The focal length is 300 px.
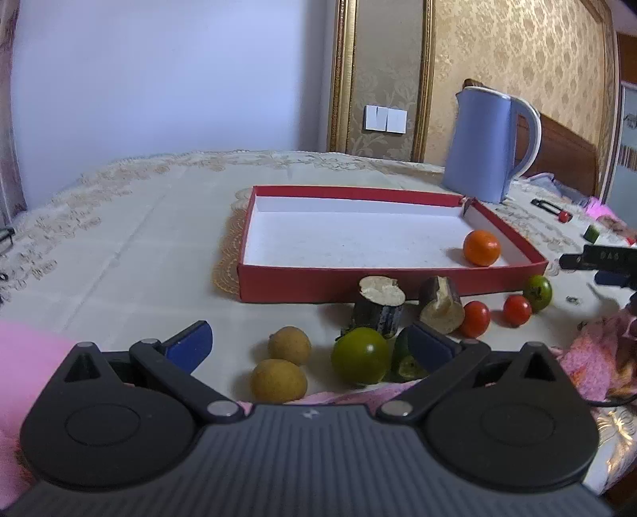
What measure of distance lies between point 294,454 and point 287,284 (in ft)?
0.558

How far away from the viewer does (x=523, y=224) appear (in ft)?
1.397

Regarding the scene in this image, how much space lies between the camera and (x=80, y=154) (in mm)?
784

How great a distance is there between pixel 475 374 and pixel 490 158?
55.9 cm

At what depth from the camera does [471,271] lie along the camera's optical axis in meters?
0.226

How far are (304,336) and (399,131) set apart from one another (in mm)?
1026

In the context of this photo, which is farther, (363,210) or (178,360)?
(363,210)

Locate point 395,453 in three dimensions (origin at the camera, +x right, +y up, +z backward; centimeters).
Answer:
(1.7, -3.9, -4.6)

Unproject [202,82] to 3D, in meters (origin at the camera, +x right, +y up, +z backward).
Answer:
(-0.357, 0.566, -0.827)

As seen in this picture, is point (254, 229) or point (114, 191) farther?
point (114, 191)

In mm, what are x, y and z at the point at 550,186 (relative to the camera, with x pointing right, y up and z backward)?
(1256, 340, -1146)

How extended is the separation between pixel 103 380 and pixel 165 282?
0.189 m

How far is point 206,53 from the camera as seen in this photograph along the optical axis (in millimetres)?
782

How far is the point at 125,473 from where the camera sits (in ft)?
0.111

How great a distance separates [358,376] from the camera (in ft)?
0.505

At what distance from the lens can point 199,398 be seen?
6.3 cm

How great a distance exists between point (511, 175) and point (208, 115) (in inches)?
35.62

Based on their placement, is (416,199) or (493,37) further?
(493,37)

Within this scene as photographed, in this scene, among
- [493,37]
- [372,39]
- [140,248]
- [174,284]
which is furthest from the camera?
[493,37]

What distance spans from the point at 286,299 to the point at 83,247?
10.12 inches

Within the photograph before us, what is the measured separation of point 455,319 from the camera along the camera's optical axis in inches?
7.65

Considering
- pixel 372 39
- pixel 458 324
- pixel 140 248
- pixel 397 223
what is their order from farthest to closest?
pixel 372 39
pixel 397 223
pixel 140 248
pixel 458 324

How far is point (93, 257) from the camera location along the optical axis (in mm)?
259
